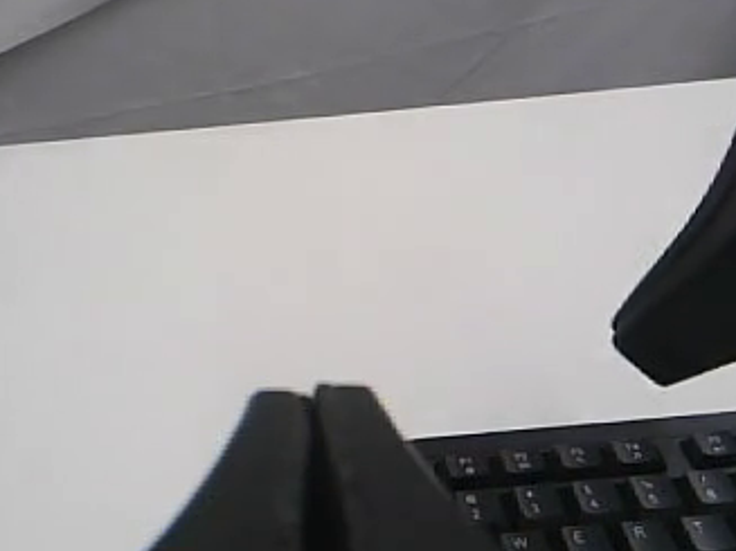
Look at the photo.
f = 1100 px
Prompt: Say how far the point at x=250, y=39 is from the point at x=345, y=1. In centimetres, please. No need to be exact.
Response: roughly 9 centimetres

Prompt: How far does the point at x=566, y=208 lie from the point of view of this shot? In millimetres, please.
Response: roughly 568 millimetres

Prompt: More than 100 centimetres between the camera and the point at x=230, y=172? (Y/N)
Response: N

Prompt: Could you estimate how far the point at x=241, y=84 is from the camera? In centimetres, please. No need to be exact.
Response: roughly 99 centimetres

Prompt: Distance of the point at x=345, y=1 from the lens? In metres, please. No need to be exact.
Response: roughly 0.97 metres

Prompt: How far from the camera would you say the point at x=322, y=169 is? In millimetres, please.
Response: roughly 594 millimetres

